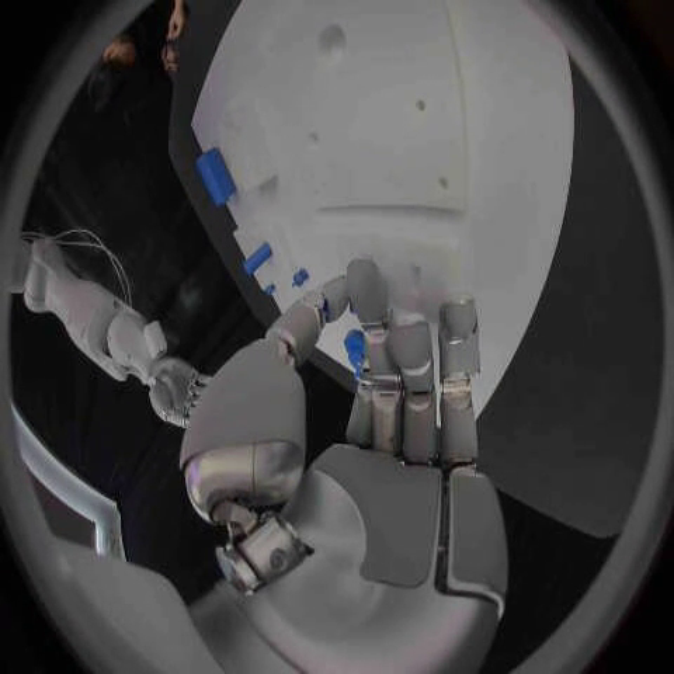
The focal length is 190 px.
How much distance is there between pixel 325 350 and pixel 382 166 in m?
0.30

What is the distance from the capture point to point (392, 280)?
13.4 cm

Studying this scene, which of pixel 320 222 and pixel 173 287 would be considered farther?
pixel 173 287

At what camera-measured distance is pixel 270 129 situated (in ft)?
0.38

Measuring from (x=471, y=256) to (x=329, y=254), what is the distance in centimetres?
11.8

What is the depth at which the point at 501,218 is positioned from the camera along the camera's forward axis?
0.07 meters

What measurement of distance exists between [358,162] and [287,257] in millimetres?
144

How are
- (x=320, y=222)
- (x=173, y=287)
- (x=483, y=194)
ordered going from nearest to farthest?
(x=483, y=194)
(x=320, y=222)
(x=173, y=287)

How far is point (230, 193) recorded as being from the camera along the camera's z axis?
200 millimetres

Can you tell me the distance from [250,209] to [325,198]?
15.3cm

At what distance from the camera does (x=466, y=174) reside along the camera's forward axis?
65mm

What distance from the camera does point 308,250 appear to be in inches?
7.68

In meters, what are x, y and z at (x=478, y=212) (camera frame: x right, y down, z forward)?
(0.067, -0.049, 0.072)

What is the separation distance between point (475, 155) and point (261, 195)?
0.21m

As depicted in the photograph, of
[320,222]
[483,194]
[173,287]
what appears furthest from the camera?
[173,287]

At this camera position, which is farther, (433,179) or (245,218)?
(245,218)

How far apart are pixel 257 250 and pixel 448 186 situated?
207 mm

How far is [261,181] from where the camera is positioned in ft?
0.47

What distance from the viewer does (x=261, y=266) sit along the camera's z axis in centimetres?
28.0

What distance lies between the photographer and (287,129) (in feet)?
0.35

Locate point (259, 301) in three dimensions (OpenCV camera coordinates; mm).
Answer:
(-236, -87, 534)

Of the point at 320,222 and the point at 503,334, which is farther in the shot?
the point at 320,222

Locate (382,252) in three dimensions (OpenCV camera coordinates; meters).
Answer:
(0.029, -0.047, 0.124)
